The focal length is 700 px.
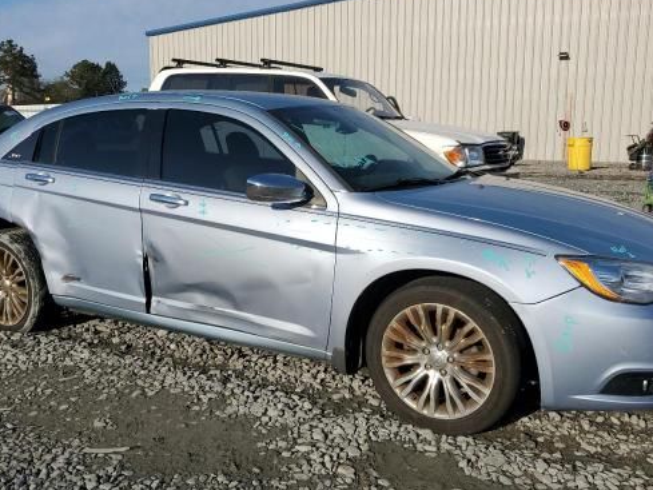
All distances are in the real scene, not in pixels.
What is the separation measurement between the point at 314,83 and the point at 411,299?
7.25 metres

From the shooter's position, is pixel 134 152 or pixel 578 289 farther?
pixel 134 152

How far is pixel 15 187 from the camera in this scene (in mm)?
4621

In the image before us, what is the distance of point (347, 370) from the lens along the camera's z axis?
355cm

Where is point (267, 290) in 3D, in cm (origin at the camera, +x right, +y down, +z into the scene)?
(-31, 24, 363)

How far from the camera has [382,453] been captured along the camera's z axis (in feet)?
10.3

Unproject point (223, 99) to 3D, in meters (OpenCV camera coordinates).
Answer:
(-0.61, -0.86, 4.13)

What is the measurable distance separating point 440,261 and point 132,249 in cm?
187

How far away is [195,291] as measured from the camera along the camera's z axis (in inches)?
153

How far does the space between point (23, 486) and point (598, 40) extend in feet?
69.3

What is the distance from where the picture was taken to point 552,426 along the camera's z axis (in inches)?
135

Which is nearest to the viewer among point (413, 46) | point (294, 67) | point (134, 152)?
point (134, 152)

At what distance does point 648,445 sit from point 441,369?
1.02 meters

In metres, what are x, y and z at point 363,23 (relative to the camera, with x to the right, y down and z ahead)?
(1.21, -7.17, 22.72)

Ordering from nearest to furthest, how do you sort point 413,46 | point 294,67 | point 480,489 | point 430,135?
point 480,489 < point 430,135 < point 294,67 < point 413,46

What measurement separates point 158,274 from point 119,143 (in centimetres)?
91

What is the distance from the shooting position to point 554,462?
3080 mm

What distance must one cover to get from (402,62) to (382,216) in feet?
65.6

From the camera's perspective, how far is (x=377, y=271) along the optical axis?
333 centimetres

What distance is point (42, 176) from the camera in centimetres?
452

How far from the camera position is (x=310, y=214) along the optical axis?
3521 mm

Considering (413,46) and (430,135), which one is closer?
(430,135)
